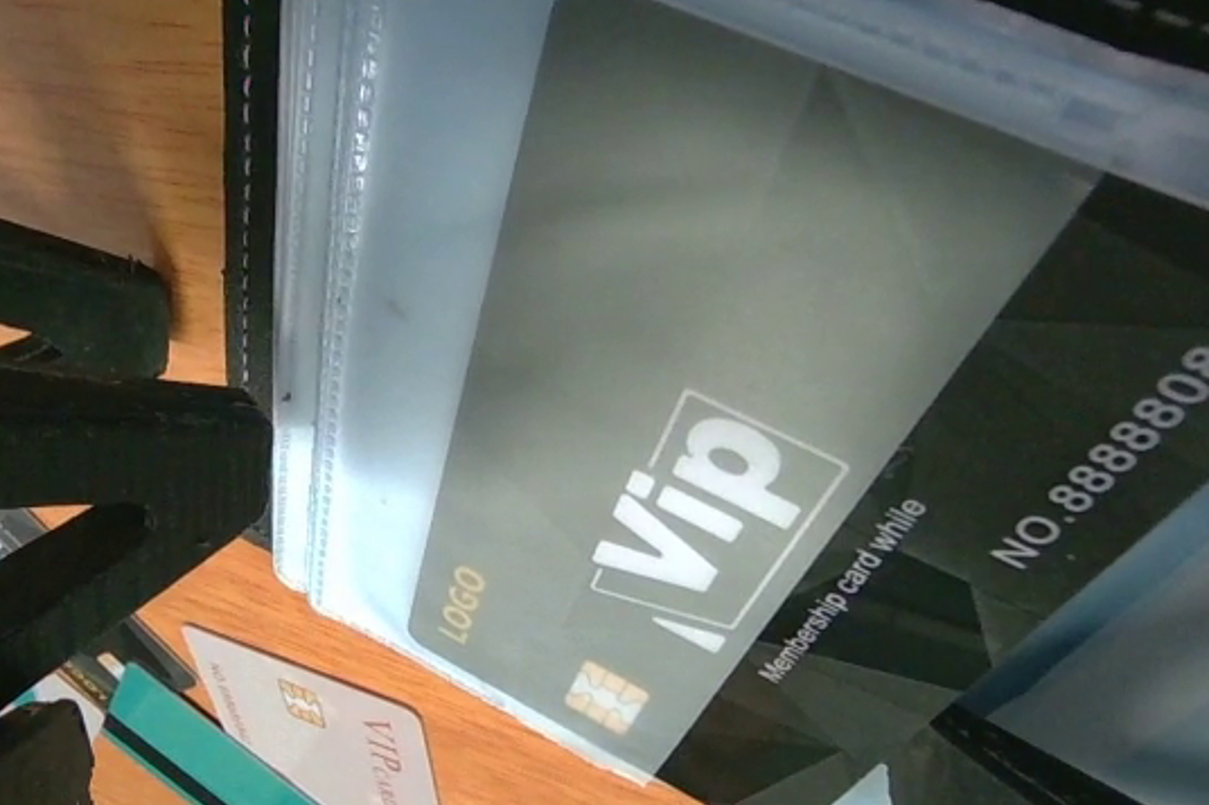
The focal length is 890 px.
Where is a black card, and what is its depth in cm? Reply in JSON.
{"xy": [835, 377], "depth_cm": 6.7}
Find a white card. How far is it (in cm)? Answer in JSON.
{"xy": [348, 745], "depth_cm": 17.0}
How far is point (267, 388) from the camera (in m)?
0.114
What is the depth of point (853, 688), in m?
0.086
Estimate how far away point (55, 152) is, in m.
0.111
